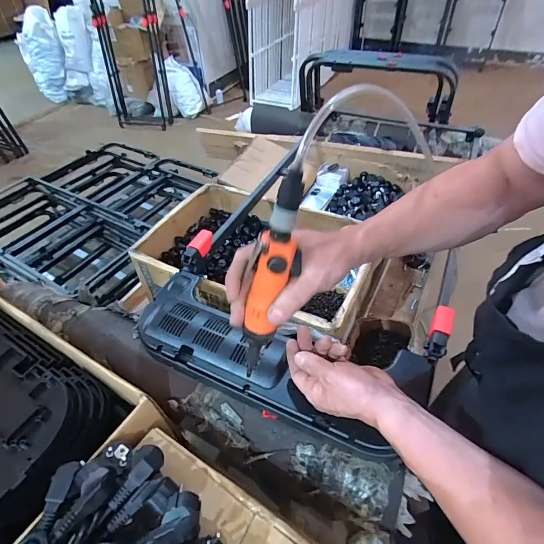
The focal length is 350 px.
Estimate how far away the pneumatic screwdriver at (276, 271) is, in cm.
37.0
